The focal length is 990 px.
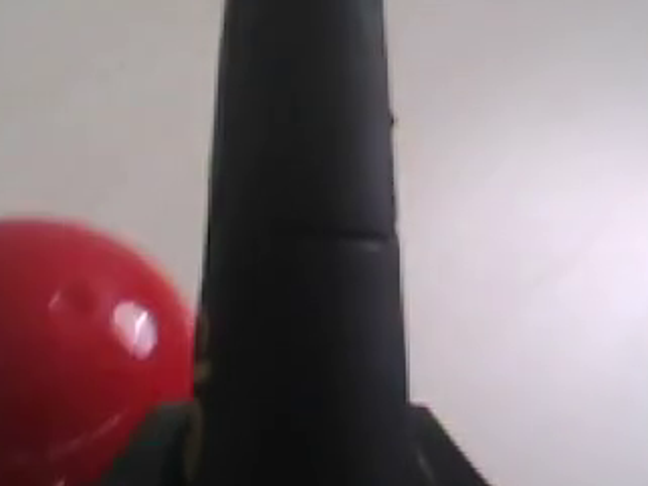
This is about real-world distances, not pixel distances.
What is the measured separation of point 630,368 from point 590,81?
0.16 metres

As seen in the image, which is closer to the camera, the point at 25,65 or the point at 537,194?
the point at 25,65

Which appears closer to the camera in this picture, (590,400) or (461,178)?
(590,400)

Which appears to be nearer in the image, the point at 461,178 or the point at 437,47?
the point at 461,178

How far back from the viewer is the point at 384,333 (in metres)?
0.09

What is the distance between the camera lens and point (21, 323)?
0.22m

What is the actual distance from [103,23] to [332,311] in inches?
12.52

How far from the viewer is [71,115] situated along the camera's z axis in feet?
1.14

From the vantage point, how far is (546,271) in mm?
408

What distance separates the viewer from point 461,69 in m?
0.46

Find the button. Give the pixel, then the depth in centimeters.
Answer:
[11,376], 21.4 centimeters

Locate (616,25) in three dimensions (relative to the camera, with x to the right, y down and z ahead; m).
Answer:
(0.155, -0.116, 0.531)

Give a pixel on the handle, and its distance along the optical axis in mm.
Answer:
(301,214), 88 mm

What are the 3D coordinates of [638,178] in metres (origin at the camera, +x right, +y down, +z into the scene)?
(0.146, -0.030, 0.468)

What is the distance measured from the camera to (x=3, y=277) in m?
0.23

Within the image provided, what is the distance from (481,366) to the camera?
36.7cm

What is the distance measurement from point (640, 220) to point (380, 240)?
1.267 feet

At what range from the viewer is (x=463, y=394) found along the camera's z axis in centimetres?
35.6

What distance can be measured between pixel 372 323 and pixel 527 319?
313mm
